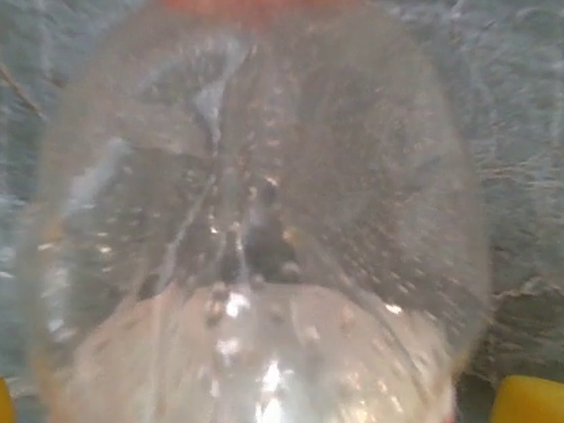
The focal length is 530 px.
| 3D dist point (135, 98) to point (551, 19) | 0.07 m |
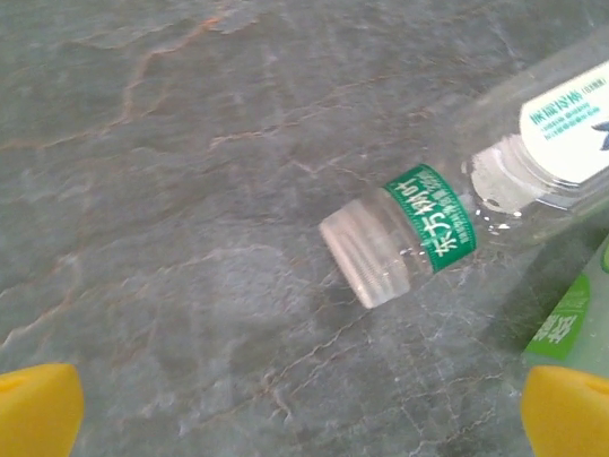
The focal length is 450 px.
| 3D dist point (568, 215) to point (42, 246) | 0.23 m |
